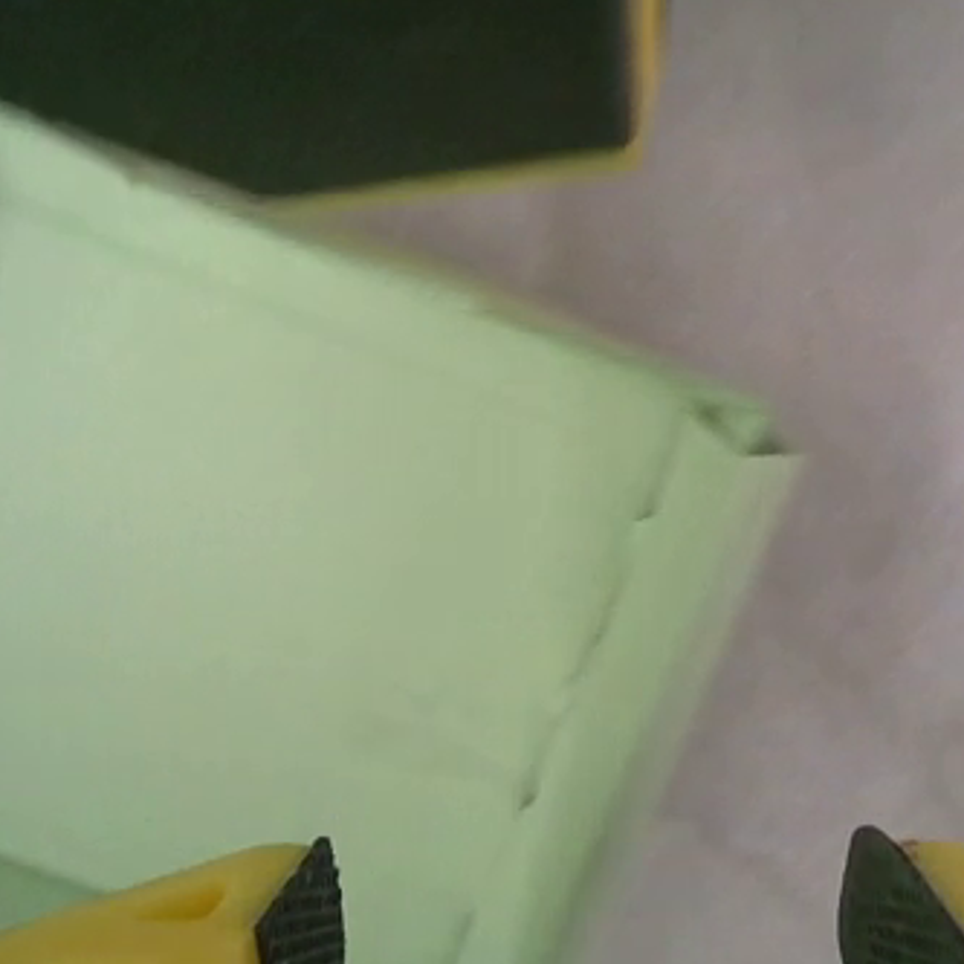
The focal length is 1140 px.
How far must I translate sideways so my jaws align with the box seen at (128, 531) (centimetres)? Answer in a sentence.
Compared with the fingertips, the box seen at (128, 531) sits off to the side by 6.6cm left.

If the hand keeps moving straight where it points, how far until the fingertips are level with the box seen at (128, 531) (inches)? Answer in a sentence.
Moving straight along its axis, the tool tip reaches the level of the box seen at (128, 531) after 2.9in.

